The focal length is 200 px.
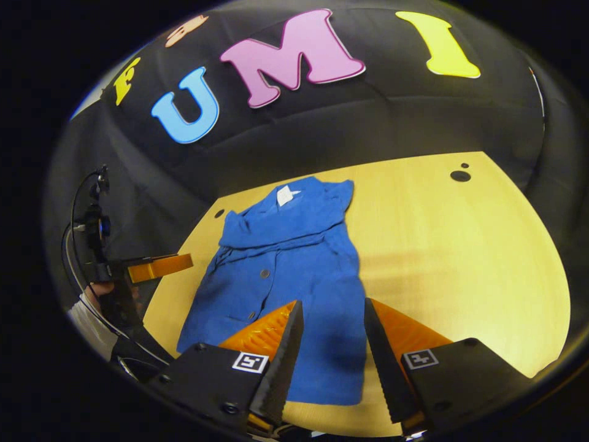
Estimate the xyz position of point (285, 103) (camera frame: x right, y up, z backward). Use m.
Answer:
(-0.044, 0.402, -0.496)

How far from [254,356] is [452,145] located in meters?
0.704

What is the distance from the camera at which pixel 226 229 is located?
1.855 ft

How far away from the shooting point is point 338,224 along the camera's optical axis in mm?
414

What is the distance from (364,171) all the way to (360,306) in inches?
18.50

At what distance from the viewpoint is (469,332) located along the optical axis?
0.139 m

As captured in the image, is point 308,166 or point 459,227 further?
point 308,166

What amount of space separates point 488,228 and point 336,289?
320 mm

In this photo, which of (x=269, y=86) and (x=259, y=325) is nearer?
(x=259, y=325)

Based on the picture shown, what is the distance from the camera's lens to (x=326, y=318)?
0.263 m

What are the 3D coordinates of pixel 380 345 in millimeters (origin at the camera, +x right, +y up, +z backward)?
(43, -77, -78)

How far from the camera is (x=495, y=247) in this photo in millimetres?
200

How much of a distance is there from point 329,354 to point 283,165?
0.677 m

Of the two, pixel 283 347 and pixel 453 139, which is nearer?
pixel 283 347

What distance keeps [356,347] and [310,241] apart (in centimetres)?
25.8

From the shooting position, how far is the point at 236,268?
460 mm

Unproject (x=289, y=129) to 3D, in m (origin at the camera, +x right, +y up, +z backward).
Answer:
(-0.026, 0.336, -0.573)

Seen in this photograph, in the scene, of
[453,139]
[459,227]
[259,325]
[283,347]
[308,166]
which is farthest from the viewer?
[308,166]

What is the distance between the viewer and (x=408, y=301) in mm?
227

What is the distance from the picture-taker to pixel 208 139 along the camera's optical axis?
672mm

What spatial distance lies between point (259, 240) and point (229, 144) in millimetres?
467

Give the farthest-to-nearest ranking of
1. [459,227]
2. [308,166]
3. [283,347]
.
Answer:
[308,166], [459,227], [283,347]

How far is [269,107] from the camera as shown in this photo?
52.2cm
